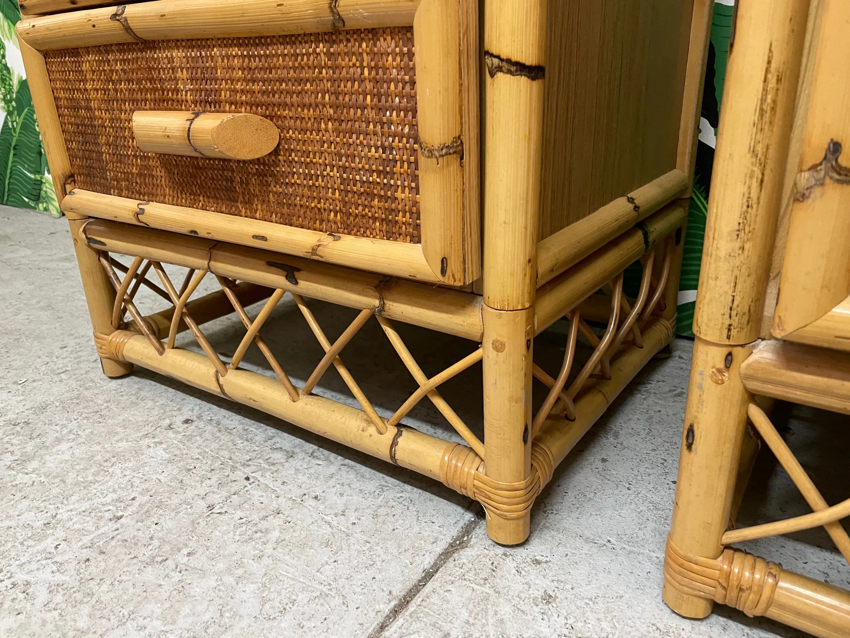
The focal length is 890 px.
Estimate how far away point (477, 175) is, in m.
0.603
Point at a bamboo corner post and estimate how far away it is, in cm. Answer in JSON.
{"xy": [709, 459], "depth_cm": 57.3}
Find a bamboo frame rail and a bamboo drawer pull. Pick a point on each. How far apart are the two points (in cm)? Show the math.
Bamboo frame rail: at (297, 277), depth: about 72.2 cm
Bamboo drawer pull: at (204, 134), depth: about 66.1 cm
Offset across the image: about 11.9 cm
Depth offset = 72.2 - 66.1 = 6.1 cm
Total distance = sqrt(offset across the image^2 + depth offset^2) = sqrt(11.9^2 + 6.1^2) = 13.4 cm
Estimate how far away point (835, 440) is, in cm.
79.8
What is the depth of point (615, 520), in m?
0.709
